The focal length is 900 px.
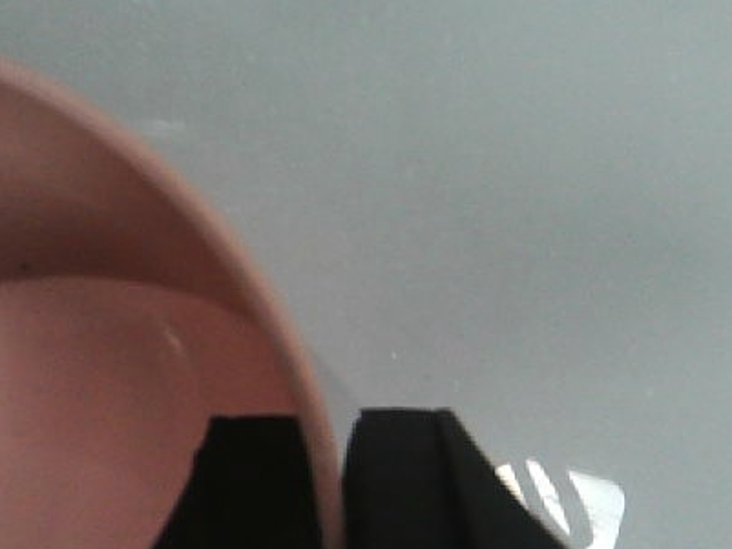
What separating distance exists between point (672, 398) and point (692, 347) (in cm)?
1.0

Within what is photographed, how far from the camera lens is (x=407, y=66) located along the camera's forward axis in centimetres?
16.8

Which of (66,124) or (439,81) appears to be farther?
(439,81)

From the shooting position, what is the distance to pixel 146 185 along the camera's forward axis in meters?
0.144

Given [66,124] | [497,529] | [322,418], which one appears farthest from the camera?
[322,418]

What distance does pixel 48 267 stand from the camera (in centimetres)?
15.4

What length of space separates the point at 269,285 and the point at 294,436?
0.059 metres

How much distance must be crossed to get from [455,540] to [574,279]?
91 mm

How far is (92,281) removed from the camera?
6.10 inches

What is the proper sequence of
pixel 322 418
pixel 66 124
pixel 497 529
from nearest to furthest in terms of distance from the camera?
pixel 497 529
pixel 66 124
pixel 322 418

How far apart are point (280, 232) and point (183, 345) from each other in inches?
1.17

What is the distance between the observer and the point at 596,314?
0.170 metres

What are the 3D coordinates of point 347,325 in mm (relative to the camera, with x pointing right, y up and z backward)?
(-3, -10, -170)

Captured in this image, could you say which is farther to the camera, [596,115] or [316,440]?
[596,115]

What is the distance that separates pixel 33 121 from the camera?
0.132 m

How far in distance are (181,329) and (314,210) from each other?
0.034m

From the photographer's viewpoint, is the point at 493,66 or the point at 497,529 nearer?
the point at 497,529

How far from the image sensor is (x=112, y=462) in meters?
0.157

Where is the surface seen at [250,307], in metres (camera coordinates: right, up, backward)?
(-0.020, -0.006, -0.156)

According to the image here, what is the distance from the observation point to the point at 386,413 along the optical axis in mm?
109

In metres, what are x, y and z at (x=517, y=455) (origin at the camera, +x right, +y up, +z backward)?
(0.028, -0.034, -0.172)

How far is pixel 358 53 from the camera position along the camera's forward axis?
16.8 centimetres

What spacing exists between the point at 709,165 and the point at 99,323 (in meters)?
0.114
